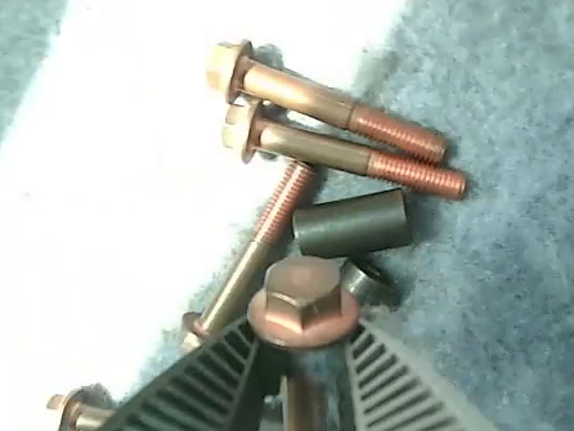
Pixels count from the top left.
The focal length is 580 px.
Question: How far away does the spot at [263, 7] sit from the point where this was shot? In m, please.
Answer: Roughly 0.182 metres.

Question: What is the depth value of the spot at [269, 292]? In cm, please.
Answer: Roughly 10.9 centimetres.

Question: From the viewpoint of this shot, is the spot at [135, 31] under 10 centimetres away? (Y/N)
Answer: N.

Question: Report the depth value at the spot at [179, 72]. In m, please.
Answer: Roughly 0.193 metres.

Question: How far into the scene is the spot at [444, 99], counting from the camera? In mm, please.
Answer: Roughly 174 millimetres.

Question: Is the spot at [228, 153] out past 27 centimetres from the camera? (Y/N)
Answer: N.

